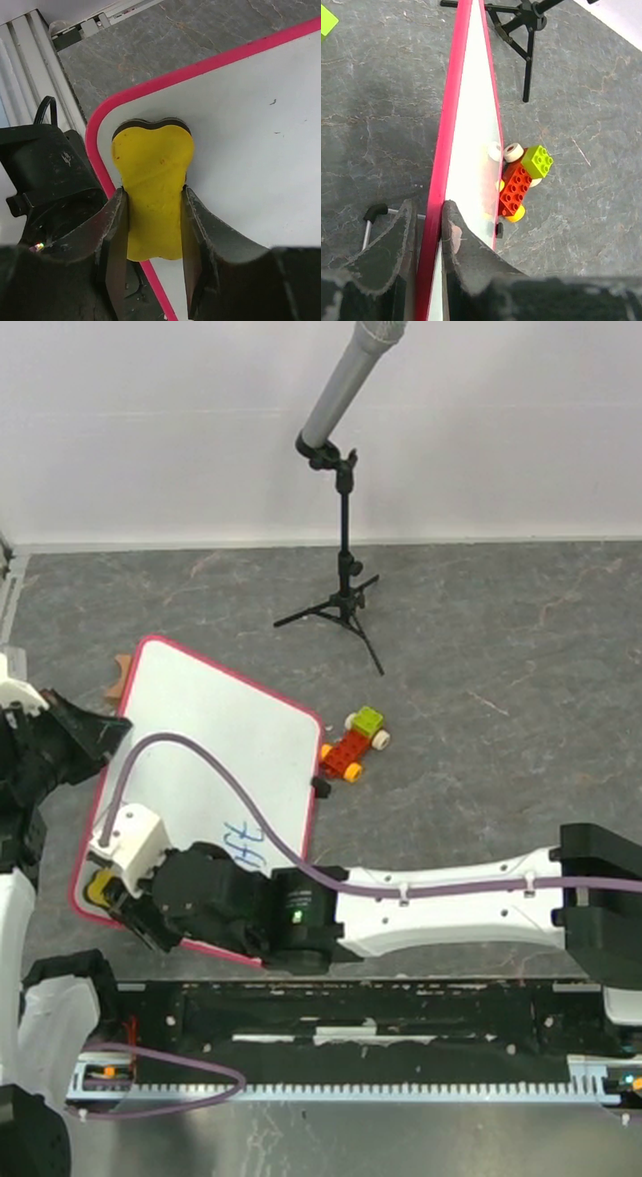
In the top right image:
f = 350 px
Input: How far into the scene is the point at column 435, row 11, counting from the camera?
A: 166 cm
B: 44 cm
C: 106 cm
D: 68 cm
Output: B
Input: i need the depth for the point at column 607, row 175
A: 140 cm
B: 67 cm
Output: B
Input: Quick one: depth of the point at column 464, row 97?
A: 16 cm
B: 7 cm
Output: A
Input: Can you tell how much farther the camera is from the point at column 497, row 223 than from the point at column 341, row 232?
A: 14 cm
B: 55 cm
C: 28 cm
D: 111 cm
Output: A
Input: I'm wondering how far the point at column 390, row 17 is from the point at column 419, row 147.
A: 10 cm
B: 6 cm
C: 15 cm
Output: C
